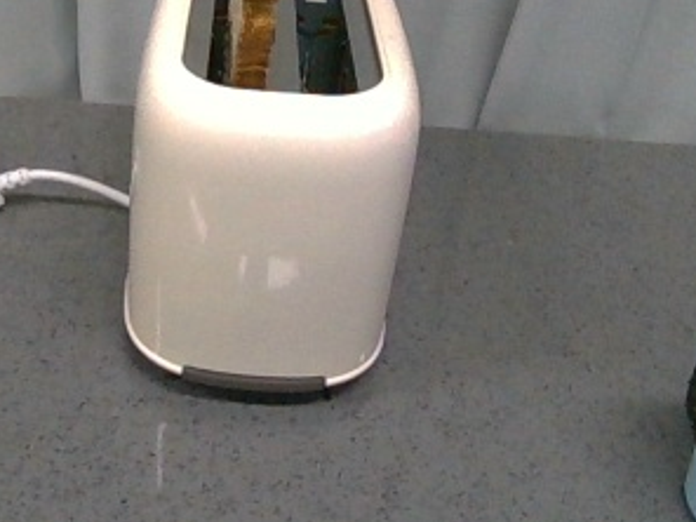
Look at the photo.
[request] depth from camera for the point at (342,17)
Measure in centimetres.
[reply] From the viewpoint of this photo, the point at (342,17) is 48.3 centimetres away.
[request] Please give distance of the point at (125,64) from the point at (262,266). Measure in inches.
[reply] The point at (262,266) lies at a distance from the point at (125,64) of about 13.0 inches.
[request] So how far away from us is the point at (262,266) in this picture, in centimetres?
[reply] Along the camera's viewing axis, the point at (262,266) is 42.6 centimetres out.
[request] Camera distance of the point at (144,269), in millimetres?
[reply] Looking through the camera, the point at (144,269) is about 443 millimetres away.
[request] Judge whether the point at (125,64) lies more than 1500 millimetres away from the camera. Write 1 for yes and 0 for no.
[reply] 0
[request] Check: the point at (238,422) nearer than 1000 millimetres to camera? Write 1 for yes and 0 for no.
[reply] 1
